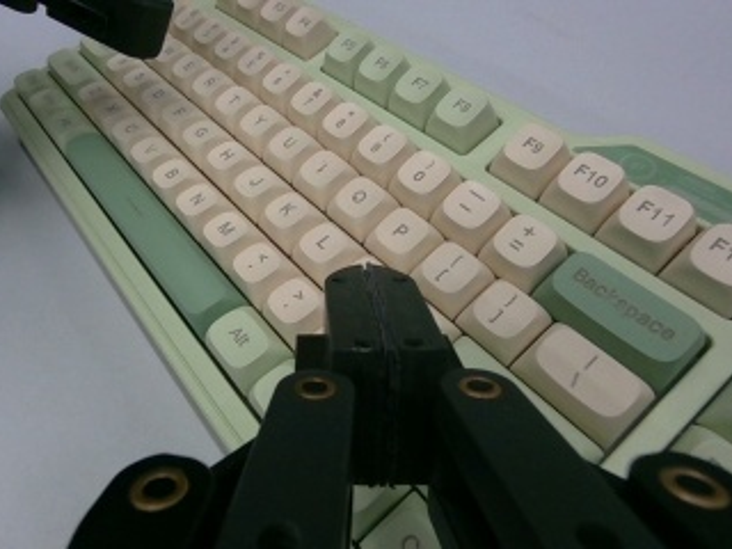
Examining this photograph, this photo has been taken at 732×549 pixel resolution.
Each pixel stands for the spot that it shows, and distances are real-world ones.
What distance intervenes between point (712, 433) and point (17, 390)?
20.6 centimetres

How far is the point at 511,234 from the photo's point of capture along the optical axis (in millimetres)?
141

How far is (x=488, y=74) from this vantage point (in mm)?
232

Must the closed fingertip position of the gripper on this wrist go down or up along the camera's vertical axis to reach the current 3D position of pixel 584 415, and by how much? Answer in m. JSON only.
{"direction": "down", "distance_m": 0.026}

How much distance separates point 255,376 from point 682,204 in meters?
0.119

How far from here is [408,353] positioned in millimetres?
74

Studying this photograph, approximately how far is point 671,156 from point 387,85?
0.093 metres

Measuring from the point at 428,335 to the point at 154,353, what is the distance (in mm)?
127

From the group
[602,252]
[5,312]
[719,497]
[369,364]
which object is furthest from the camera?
[5,312]

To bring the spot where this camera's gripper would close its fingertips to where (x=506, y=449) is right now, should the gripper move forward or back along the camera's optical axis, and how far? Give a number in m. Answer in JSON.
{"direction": "back", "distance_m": 0.056}

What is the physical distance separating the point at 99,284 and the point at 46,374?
39 mm

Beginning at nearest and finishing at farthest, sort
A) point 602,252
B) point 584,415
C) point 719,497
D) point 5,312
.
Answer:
point 719,497
point 584,415
point 602,252
point 5,312

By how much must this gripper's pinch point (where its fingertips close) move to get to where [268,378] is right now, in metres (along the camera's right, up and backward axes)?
(-0.025, -0.021, -0.018)

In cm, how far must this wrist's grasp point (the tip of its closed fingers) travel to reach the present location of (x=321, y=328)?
2.8

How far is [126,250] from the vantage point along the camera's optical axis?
167 millimetres

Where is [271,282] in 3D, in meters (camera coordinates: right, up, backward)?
(-0.028, -0.002, -0.147)

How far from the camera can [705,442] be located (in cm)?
11.1

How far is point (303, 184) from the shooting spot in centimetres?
16.8

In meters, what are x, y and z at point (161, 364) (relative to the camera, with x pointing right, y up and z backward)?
(-0.071, -0.031, -0.167)

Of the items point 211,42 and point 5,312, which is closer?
point 5,312

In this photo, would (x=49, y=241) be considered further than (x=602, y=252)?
Yes

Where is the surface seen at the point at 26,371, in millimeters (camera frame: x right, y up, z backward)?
(-124, -36, -171)

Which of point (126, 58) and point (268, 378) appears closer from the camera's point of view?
point (268, 378)

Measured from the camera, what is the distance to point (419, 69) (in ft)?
0.582

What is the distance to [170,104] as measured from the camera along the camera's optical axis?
7.88 inches

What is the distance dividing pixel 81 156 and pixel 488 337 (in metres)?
0.172

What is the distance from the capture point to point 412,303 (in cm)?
8.5
